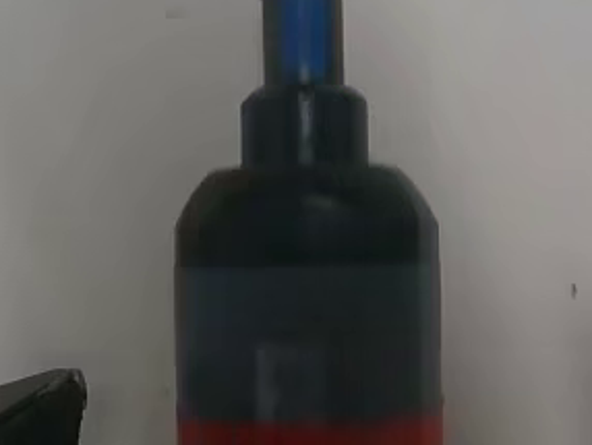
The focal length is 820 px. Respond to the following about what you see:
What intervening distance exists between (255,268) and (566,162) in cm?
5.3

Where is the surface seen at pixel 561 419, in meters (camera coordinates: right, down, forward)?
(0.038, 0.028, 0.116)

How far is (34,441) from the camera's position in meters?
0.085

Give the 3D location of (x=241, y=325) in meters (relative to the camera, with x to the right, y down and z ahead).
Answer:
(-0.006, 0.011, 0.090)

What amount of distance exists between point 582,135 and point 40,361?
0.085 metres

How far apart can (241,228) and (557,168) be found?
52 mm

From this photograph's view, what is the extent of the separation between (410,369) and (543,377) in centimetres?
3.4

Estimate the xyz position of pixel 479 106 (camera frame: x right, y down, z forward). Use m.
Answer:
(0.026, -0.016, 0.120)

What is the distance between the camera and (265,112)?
3.72 inches

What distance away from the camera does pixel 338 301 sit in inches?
3.50

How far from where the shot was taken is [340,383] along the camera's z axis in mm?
88

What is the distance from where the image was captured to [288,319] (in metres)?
0.088

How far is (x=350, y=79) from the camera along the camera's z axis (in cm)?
12.1

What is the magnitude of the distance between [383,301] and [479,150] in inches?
1.50

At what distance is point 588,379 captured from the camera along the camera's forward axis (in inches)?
4.55

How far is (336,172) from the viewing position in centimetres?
9.3

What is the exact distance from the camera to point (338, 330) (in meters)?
0.088
